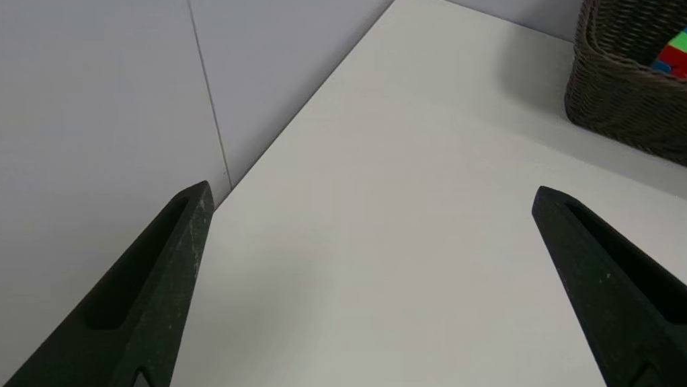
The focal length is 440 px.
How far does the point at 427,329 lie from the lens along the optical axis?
327 millimetres

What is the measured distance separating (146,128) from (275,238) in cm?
13.8

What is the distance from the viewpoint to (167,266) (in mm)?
87

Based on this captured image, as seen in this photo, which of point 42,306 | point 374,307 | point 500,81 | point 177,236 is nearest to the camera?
point 177,236

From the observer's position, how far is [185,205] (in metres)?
0.11

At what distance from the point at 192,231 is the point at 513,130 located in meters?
0.43

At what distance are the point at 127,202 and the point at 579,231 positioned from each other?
278 mm

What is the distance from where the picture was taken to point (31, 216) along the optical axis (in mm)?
227

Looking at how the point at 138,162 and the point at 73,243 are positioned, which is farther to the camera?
the point at 138,162

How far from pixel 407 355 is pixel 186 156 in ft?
0.73

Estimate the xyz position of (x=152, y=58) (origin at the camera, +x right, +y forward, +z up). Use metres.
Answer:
(-0.115, 0.262, 0.081)

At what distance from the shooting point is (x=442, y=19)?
58.6cm

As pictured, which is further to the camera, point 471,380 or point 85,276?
point 471,380

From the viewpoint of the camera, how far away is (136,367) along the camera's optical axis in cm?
7.2

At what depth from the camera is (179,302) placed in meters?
0.09

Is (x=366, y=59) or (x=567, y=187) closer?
(x=567, y=187)

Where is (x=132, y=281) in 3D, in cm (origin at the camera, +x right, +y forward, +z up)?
(-4.2, 8.5, -1.8)

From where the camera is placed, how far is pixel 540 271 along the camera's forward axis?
0.36 m

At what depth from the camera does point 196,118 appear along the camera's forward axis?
0.33 m

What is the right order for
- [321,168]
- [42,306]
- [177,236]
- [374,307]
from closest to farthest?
[177,236] < [42,306] < [374,307] < [321,168]

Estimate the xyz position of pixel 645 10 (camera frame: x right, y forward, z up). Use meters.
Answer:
(0.342, 0.497, 0.207)

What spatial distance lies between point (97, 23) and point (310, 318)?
233mm

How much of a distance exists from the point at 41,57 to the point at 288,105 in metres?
0.28
